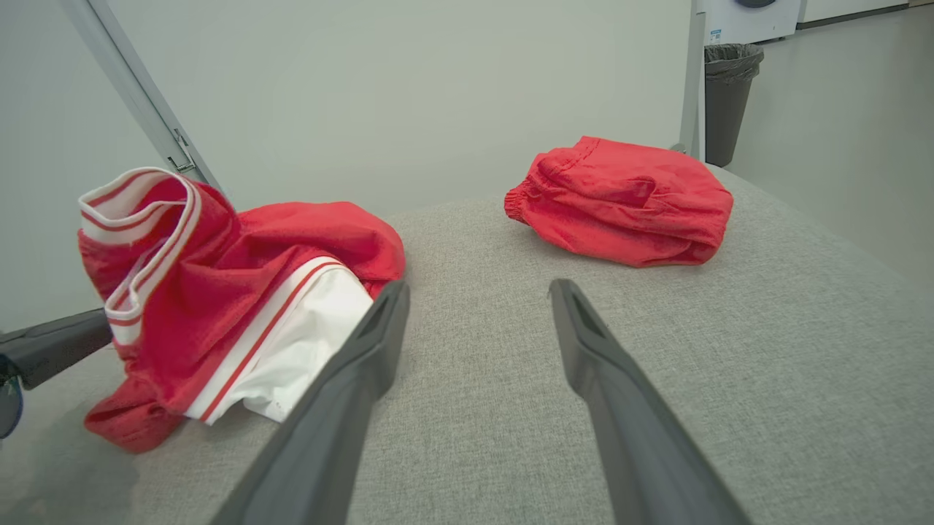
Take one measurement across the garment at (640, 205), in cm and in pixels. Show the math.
True span ≈ 13.8 cm
Edges: (525, 179), (725, 225)
Span in the image = √((725 − 525)² + (225 − 179)²) = 205 px
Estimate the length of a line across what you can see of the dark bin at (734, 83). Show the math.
True span ≈ 29.6 cm
Edges: (734, 44), (734, 149)
Span in the image = 149 − 44 = 105 px
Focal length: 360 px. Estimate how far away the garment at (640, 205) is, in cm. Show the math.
Distance from the camera = focal length × true span / span in the image = 360 × 13.8 / 205 = 24.2 cm
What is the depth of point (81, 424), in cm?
24.4
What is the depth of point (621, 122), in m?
0.68
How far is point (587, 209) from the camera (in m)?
0.27
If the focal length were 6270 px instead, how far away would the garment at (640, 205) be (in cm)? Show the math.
Distance from the camera = focal length × true span / span in the image = 6270 × 13.8 / 205 = 422.1 cm
